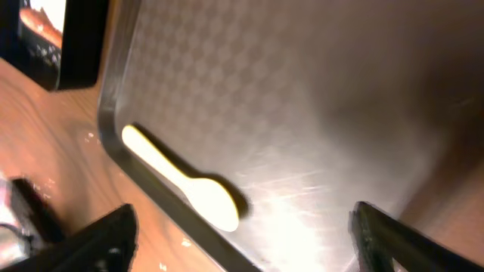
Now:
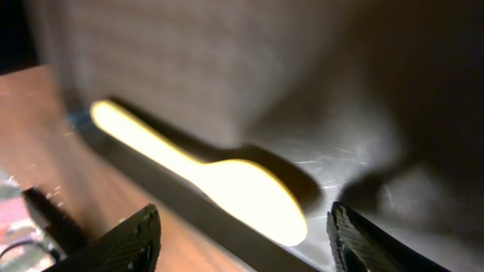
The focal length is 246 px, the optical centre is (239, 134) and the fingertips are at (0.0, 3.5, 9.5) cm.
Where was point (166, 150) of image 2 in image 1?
[168, 166]
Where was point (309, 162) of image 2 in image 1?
[247, 188]
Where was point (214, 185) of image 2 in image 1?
[193, 192]
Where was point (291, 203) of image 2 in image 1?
[233, 209]
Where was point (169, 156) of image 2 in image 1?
[169, 169]
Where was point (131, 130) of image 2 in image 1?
[146, 150]
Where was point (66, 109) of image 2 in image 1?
[96, 124]
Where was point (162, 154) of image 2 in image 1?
[164, 168]
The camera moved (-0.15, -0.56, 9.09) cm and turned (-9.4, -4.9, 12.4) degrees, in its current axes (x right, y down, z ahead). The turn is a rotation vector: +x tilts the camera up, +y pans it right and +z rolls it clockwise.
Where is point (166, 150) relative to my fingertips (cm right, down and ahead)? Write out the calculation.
In image 1: (168, 166)
Lens distortion: small
Without the rotation = (168, 166) rotated by (9.4, 4.9, -12.4) degrees = (195, 137)
Shift in x = 195 - 166 = 29 px
Pixels from centre = 195 - 239 = -44 px
Depth = (focal length × move right - pixels from centre × move ahead) / shift = (246 × (-0.15) - (-44) × 9.09) / 29 = (-36.9 - (-399.96)) / 29 = 363.06 / 29 = 12.5 cm
Right of the camera = (x - centre x) × depth / focal length = (166 - 239) × 12.5 / 246 = -3.7 cm
Down from the camera = (y - centre y) × depth / focal length = (150 - 134) × 12.5 / 246 = 0.8 cm
Offset = (right, down, depth) - fingertips = (-3.7, 0.8, 12.5) - (0.0, 3.5, 9.5) = (-3.7, -2.7, 3.0) cm
Is that point where the fingertips would close? no
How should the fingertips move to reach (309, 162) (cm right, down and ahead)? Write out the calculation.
In image 1: (247, 188)
Lens distortion: small
Without the rotation = (247, 188) rotated by (9.4, 4.9, -12.4) degrees = (275, 142)
Shift in x = 275 - 309 = -34 px
Pixels from centre = 275 - 239 = 36 px
Depth = (focal length × move right - pixels from centre × move ahead) / shift = (246 × (-0.15) - 36 × 9.09) / (-34) = (-36.9 - 327.24) / (-34) = -364.14 / (-34) = 10.7 cm
Right of the camera = (x - centre x) × depth / focal length = (309 - 239) × 10.7 / 246 = 3.0 cm
Down from the camera = (y - centre y) × depth / focal length = (162 - 134) × 10.7 / 246 = 1.2 cm
Offset = (right, down, depth) - fingertips = (3.0, 1.2, 10.7) - (0.0, 3.5, 9.5) = (3.0, -2.3, 1.2) cm
Is that point where the fingertips would close? no
